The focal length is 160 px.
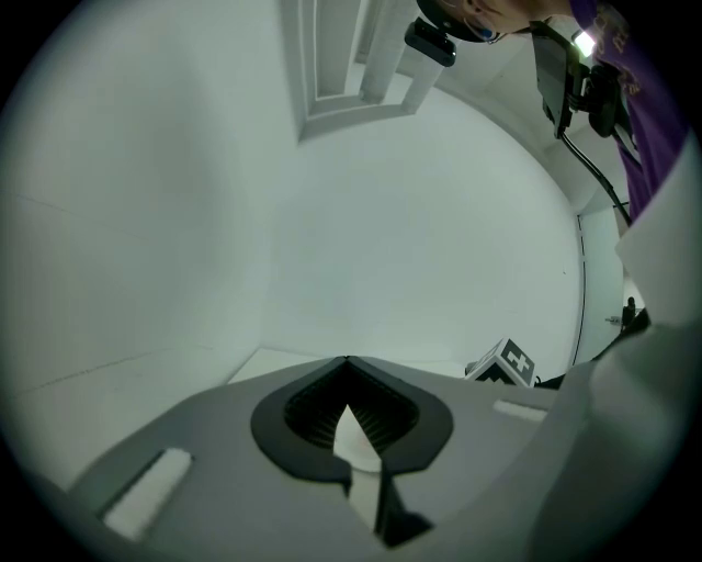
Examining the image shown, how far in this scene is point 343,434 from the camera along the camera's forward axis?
22.9cm

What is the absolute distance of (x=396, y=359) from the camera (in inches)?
23.42

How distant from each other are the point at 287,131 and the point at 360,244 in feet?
1.585

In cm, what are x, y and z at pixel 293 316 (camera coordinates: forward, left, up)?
(54.5, 19.9, -12.7)

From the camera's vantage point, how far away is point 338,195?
22.70 inches

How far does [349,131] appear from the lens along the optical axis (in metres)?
0.592

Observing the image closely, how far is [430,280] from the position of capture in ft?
2.041

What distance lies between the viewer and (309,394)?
0.070m

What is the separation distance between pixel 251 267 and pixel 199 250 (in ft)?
0.678

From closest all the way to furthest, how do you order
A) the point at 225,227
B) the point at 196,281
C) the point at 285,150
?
the point at 196,281 → the point at 225,227 → the point at 285,150

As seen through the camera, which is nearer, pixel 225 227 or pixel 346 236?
pixel 225 227

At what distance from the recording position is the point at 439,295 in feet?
2.058

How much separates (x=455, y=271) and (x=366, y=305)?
0.417 metres

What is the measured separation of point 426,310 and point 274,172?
28.61 inches

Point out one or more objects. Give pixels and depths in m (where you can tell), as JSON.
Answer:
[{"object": "purple sleeve", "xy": [658, 120]}, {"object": "white tabletop", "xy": [274, 361], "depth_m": 0.452}, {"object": "plain white wall", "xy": [417, 242], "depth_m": 0.617}]

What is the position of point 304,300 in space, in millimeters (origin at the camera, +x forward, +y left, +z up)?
(552, 161, -70)

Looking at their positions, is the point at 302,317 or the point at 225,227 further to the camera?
the point at 302,317

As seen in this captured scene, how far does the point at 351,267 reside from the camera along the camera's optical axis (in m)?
0.578
